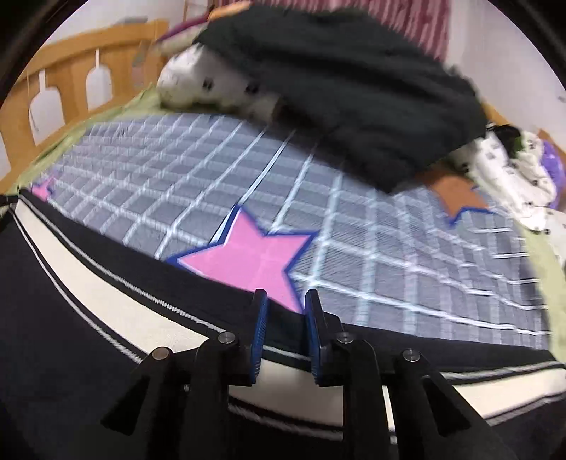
| the surface at (x=295, y=267) camera distance | 164 millimetres |
| the surface at (x=170, y=250) z distance from camera | 161 millimetres |
| depth of the grey checked bedspread at (x=177, y=170) | 237 millimetres |
| real distance the surface at (x=170, y=250) to the grey checked bedspread at (x=177, y=170) | 130 millimetres |
